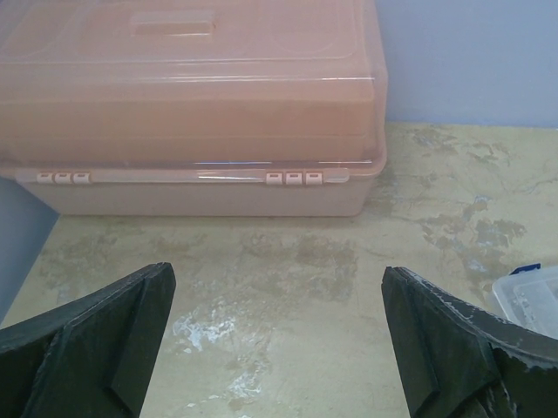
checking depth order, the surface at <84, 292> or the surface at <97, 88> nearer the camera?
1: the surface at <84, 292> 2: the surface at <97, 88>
2: the surface at <97, 88>
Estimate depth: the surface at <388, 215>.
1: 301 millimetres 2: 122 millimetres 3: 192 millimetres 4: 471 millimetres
4: 471 millimetres
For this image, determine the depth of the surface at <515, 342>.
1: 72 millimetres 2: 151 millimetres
1: 72 millimetres
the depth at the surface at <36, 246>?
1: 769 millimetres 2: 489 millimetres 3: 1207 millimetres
2: 489 millimetres
